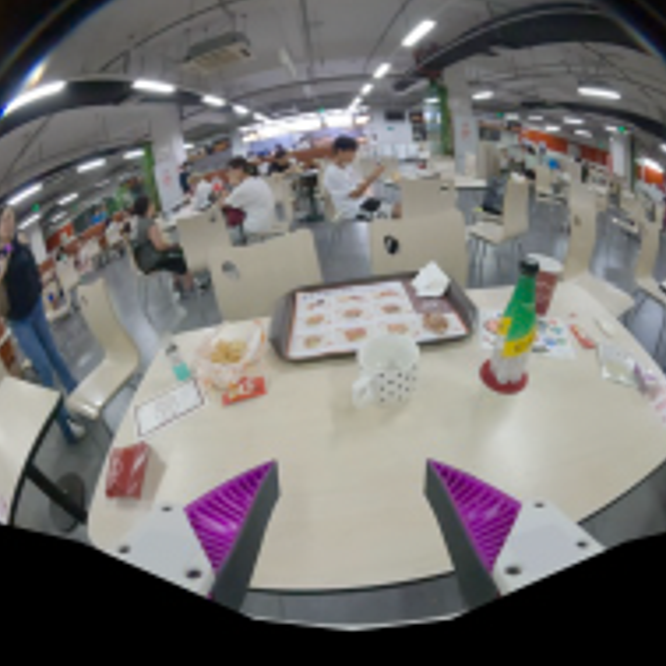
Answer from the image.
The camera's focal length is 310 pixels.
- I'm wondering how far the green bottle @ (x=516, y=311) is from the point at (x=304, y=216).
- 428.9 centimetres
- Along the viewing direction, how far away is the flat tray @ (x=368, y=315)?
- 66.4 centimetres
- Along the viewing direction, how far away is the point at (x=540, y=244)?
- 285.5 centimetres
